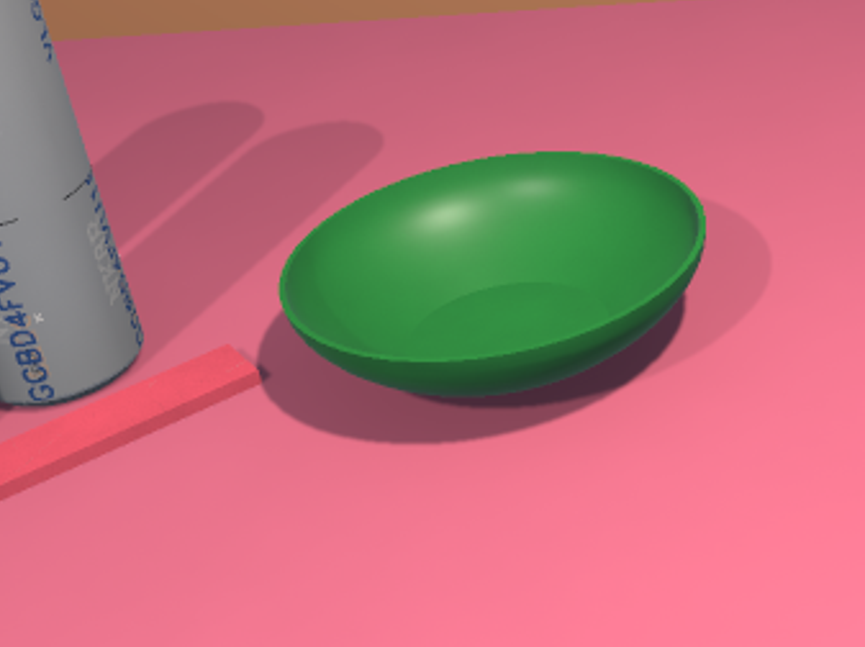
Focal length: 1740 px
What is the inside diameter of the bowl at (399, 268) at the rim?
approx. 12.2 cm
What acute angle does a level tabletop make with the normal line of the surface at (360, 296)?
approx. 53°
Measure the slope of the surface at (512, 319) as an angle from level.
approx. 0°
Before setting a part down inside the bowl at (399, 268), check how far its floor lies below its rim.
approx. 3.0 cm
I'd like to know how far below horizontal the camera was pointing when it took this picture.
approx. 29°
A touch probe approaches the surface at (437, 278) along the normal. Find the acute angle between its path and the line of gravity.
approx. 31°
